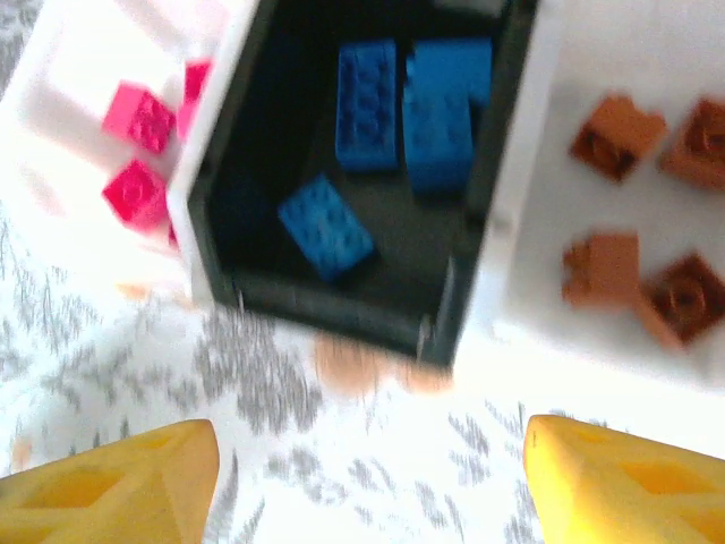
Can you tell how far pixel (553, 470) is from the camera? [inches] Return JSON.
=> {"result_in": 3.2}
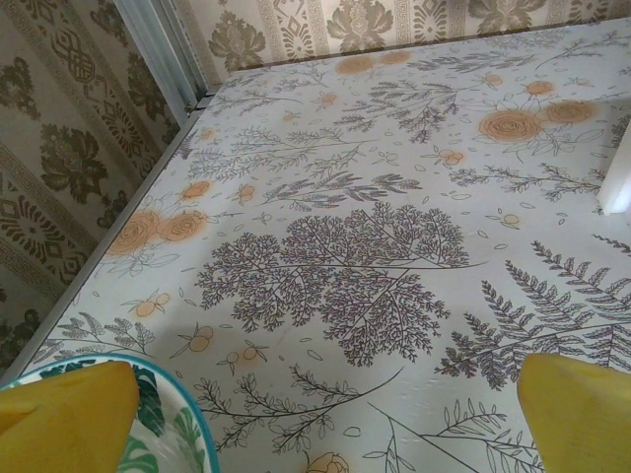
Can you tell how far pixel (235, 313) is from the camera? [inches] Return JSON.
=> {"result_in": 8.3}
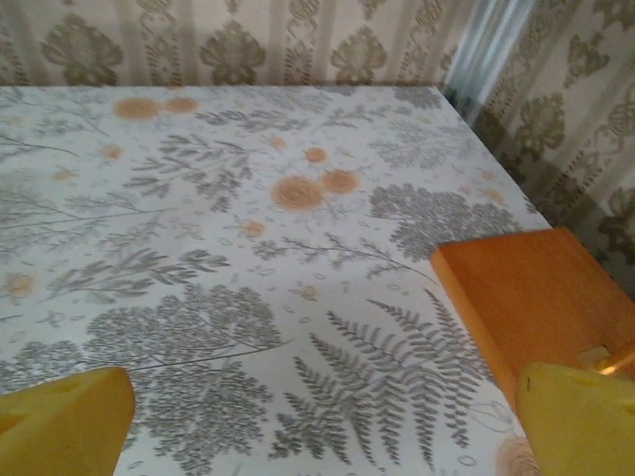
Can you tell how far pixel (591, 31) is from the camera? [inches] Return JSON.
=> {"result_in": 13.6}
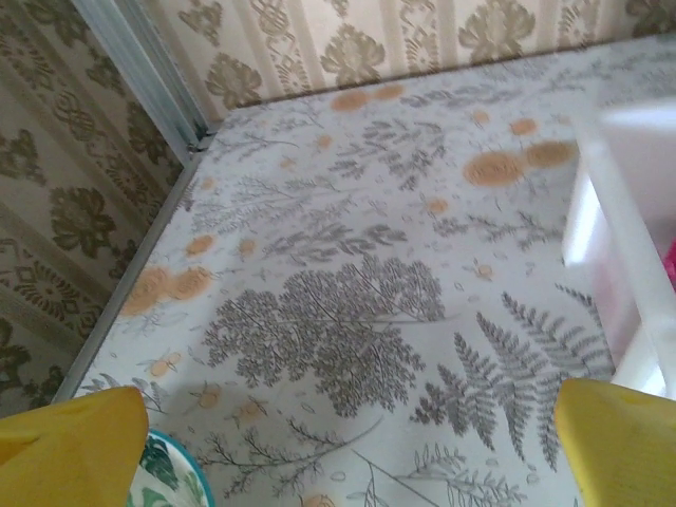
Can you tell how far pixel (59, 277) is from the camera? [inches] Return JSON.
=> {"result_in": 13.8}
